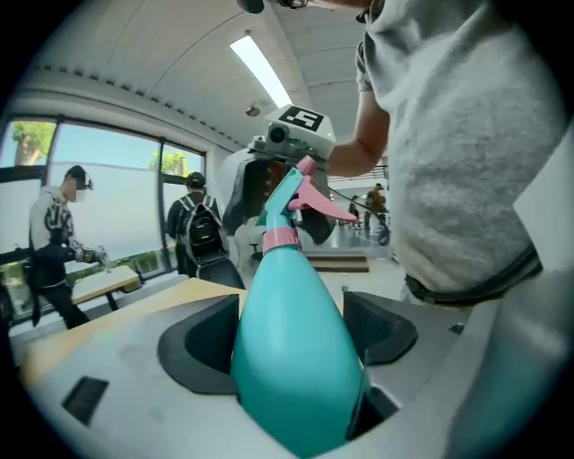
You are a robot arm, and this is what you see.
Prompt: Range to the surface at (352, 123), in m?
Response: Roughly 2.47 metres.

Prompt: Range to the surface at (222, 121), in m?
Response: Roughly 2.12 metres.

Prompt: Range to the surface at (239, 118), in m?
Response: Roughly 2.15 metres.

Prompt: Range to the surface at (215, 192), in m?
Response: Roughly 2.70 metres.

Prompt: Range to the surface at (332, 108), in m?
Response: Roughly 2.04 metres.

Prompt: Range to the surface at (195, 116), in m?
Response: Roughly 1.76 metres.

